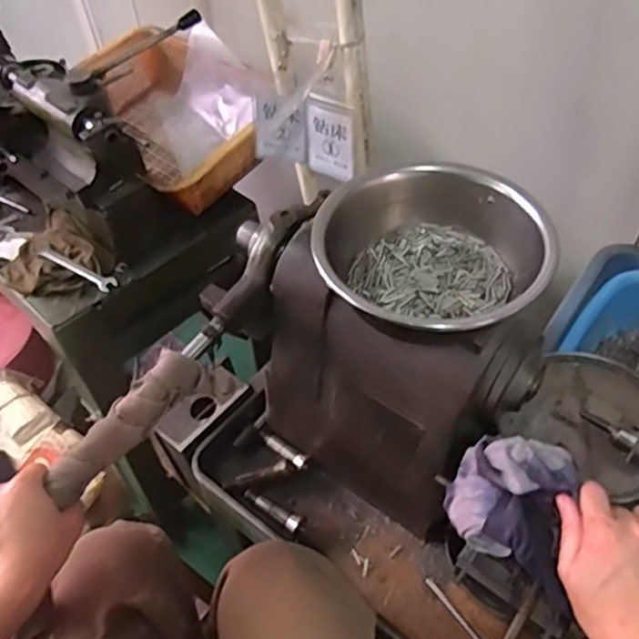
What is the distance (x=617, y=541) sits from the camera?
40.3cm

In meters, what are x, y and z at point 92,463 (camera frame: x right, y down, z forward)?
(-0.185, 0.117, 0.517)

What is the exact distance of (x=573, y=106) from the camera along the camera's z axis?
839mm

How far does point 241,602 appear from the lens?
51.2cm

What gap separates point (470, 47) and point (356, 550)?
647 mm

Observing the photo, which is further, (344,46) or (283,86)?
(283,86)

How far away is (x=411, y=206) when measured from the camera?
0.55 metres

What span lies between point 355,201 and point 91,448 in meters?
0.30

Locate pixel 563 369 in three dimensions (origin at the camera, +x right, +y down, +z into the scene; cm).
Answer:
(23.4, 4.7, 60.9)

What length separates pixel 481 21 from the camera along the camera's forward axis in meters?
0.82

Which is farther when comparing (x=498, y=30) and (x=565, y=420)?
(x=498, y=30)

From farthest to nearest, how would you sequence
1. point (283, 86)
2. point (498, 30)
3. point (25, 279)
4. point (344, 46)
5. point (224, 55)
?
1. point (224, 55)
2. point (25, 279)
3. point (498, 30)
4. point (283, 86)
5. point (344, 46)

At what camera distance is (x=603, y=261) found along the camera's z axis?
749 mm

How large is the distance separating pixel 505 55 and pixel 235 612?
2.403 feet

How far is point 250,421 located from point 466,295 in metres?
0.36

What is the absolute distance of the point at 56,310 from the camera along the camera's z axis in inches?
35.71

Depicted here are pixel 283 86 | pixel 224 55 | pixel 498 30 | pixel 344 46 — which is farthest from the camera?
pixel 224 55

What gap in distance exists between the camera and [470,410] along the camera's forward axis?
52.6 cm

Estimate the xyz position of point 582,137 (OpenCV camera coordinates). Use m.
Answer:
(0.356, -0.246, 0.862)

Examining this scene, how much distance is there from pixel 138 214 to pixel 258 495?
1.504 ft

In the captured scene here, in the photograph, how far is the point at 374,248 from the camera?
55.5cm

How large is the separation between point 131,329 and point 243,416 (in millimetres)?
338

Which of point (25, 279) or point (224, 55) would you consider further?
point (224, 55)
